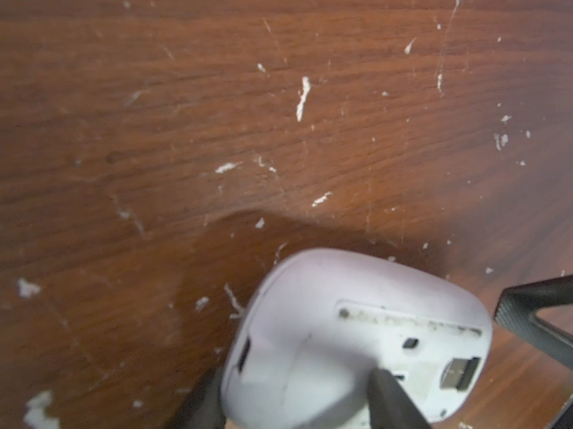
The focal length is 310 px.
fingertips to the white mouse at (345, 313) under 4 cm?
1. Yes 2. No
1.
